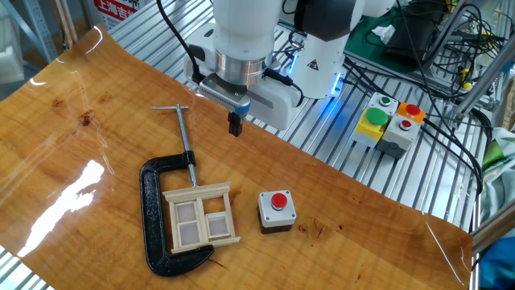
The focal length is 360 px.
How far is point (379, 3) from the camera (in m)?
0.842
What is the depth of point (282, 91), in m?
0.537
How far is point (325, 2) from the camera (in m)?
0.461
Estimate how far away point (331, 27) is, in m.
0.478
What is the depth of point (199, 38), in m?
0.533
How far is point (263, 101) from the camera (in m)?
0.557
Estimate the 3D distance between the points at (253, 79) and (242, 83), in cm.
1.6
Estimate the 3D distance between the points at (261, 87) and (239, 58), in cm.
6.5
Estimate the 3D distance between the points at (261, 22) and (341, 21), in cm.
10.9
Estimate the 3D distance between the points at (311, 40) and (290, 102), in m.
0.528
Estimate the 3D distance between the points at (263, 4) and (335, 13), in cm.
10.0
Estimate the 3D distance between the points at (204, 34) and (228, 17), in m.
0.106
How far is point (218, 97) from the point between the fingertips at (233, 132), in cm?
10.0
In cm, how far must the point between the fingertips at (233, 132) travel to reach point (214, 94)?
10.2
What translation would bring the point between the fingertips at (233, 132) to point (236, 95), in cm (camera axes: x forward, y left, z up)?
-10.7, -1.1, 5.5
